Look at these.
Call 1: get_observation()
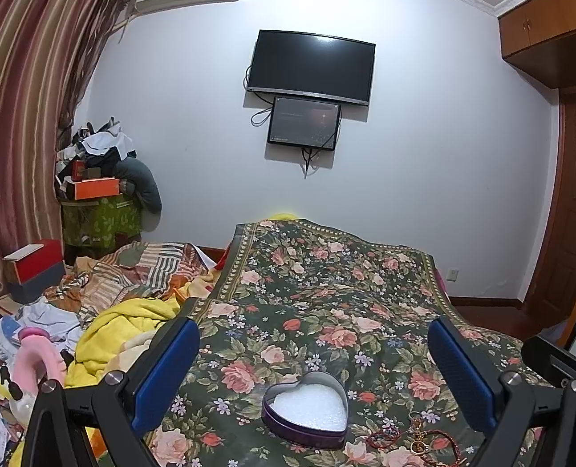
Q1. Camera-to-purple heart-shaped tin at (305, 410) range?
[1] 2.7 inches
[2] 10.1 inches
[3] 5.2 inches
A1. 2

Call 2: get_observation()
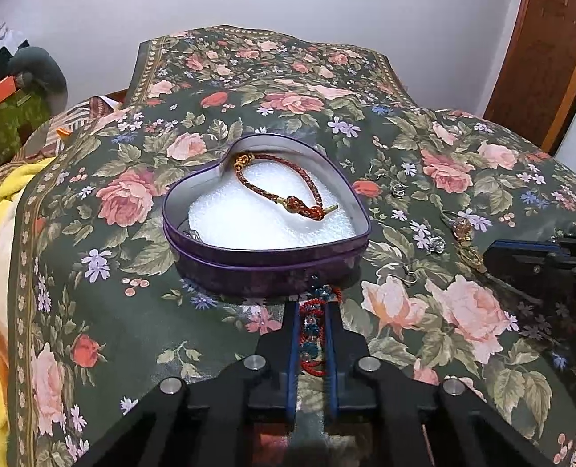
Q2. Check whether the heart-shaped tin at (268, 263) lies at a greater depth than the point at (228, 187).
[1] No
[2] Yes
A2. 1

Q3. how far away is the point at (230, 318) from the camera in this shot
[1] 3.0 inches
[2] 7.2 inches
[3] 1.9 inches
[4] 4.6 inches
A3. 4

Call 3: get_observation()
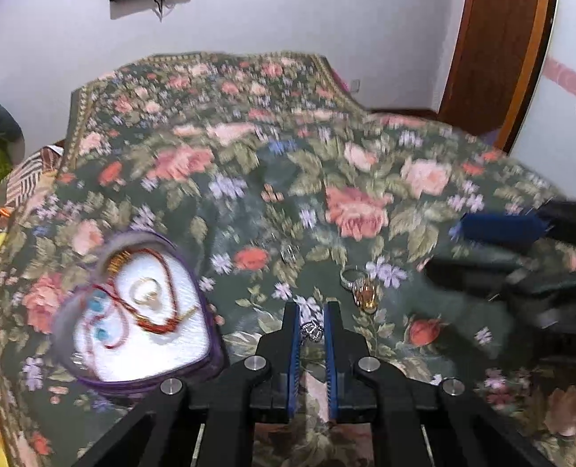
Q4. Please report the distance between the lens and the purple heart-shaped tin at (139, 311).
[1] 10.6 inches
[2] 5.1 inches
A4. 2

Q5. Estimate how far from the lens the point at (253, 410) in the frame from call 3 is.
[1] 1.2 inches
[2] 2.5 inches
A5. 2

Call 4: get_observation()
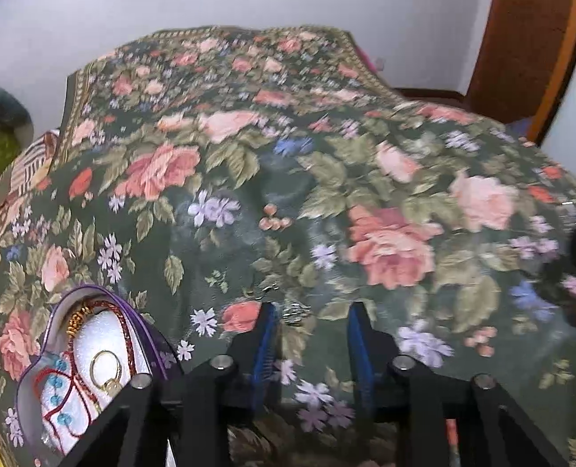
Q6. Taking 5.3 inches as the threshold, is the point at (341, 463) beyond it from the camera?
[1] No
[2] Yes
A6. 1

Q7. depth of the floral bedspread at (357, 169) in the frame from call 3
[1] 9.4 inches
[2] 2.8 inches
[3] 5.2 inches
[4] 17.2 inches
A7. 1

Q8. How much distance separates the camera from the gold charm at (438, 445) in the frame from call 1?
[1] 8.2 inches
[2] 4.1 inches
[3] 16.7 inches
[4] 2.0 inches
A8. 1

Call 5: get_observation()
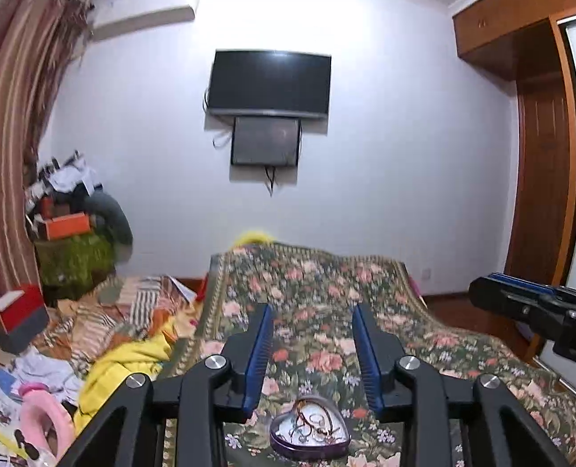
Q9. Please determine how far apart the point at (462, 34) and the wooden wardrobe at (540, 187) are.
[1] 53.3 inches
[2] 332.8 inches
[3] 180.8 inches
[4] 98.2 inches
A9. 1

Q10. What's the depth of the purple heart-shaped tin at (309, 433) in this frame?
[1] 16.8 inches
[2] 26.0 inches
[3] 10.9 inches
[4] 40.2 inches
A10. 3

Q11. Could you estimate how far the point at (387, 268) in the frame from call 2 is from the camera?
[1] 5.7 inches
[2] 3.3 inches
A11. 1

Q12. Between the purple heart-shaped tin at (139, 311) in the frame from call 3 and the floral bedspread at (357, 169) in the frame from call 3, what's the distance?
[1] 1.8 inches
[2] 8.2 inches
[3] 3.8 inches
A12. 2

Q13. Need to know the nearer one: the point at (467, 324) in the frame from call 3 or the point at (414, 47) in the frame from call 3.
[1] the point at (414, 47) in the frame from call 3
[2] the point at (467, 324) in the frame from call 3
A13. 2

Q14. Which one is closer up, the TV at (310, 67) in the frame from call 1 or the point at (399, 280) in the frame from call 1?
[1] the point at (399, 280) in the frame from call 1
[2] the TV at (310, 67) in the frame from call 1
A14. 1

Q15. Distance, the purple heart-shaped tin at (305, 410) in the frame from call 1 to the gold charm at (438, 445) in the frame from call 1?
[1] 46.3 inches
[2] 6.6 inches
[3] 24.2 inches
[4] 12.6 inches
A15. 2

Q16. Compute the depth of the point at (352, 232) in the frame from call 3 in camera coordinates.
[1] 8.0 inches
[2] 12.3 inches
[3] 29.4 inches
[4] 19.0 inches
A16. 1

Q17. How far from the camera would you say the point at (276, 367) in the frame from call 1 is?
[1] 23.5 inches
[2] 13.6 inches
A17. 2

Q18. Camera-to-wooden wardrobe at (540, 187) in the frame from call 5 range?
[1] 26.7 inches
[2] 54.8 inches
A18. 2

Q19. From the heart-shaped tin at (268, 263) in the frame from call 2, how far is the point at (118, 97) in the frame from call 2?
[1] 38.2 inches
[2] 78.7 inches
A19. 1

